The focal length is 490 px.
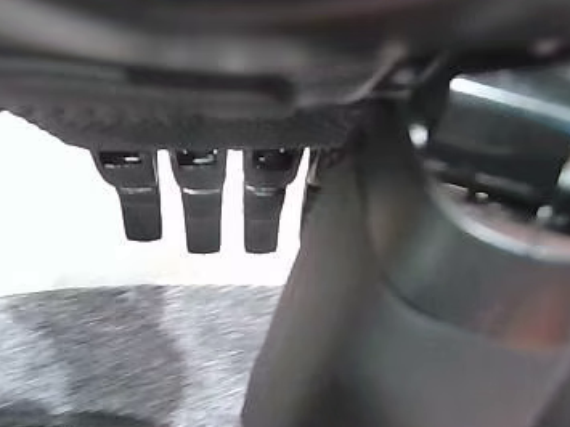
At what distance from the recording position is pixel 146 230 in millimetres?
169

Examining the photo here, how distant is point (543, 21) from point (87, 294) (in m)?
0.481

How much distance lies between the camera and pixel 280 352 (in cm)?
7.0

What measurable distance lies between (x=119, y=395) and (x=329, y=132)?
45.2cm

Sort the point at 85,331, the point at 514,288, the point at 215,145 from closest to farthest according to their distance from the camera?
1. the point at 514,288
2. the point at 215,145
3. the point at 85,331

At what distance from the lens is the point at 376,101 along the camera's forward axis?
0.214 ft

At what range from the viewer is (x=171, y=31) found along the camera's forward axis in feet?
0.173

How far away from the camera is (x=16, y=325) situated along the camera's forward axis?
1.434 ft

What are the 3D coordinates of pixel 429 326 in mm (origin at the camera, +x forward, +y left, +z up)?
(53, -15, -12)

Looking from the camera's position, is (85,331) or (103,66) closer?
(103,66)

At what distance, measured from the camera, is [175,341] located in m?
0.488

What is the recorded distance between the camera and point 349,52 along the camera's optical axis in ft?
0.186

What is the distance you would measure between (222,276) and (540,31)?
1.601 feet

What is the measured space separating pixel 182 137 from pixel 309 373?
0.045 meters

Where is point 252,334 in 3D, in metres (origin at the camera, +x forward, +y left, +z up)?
(0.520, 0.035, -0.133)

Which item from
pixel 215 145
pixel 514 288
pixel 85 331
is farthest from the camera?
pixel 85 331

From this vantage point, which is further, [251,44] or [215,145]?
[215,145]

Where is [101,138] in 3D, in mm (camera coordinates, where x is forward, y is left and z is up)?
(85, 32, 13)

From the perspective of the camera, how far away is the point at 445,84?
0.058 m

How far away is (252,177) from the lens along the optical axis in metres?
0.144

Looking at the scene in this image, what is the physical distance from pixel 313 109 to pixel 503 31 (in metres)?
0.025

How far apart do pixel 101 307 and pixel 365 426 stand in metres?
0.460
